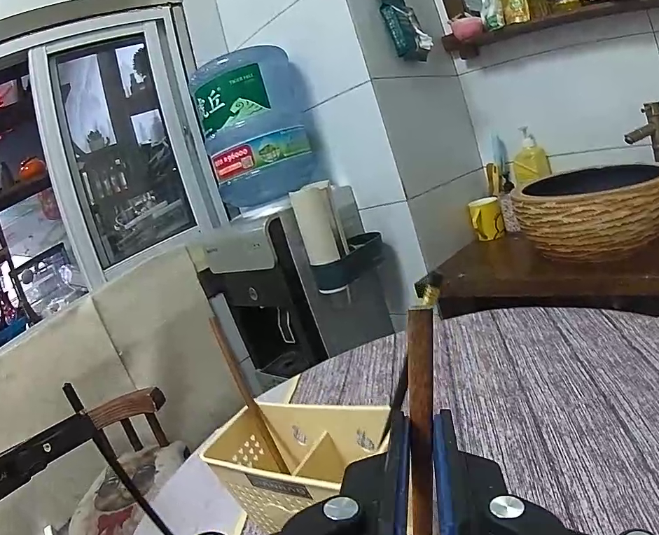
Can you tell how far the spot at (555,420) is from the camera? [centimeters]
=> 37.7
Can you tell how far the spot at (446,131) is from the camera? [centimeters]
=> 109.6
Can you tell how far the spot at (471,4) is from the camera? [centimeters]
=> 104.5
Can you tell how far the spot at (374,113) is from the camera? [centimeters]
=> 94.2
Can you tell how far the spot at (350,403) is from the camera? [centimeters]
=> 56.3
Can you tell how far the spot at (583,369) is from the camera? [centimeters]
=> 43.5
